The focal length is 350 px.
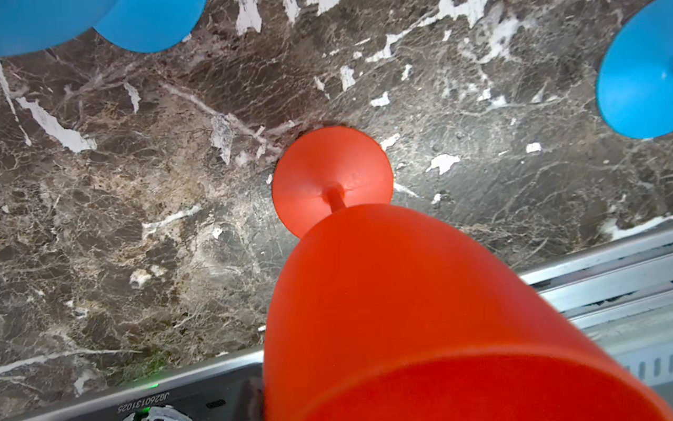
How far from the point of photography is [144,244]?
0.715 feet

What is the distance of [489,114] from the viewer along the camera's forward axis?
23.5 cm

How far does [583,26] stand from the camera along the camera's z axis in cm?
22.8

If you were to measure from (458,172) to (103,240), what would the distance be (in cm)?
23.5

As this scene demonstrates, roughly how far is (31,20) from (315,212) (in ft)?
0.58

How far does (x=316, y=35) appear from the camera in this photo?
197mm

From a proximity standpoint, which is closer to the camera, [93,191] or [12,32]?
[12,32]

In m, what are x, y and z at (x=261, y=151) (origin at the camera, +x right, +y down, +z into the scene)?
(-0.047, -0.034, 0.213)

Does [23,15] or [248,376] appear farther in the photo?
[248,376]

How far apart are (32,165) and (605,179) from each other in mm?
364

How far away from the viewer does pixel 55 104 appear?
177 millimetres

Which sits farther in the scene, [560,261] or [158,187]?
[560,261]

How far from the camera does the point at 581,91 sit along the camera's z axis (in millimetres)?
242

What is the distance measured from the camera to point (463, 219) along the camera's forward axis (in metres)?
0.26

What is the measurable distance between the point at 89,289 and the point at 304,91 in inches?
7.66

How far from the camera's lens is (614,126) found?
0.25m

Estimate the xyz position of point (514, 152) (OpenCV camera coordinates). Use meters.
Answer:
(0.106, -0.034, 0.248)
